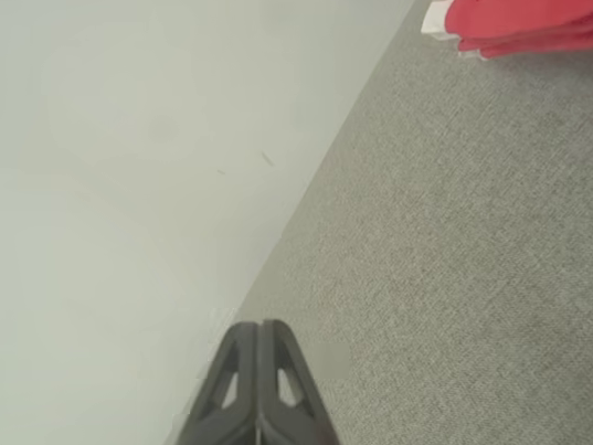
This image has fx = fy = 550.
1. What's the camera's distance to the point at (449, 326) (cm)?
~22.9 cm
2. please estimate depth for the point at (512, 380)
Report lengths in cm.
~18.7 cm
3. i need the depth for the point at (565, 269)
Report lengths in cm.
~18.9 cm
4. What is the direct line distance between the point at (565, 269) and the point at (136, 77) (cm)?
~41.3 cm
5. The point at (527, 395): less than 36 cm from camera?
yes
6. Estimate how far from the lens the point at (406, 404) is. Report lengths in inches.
~9.1 in
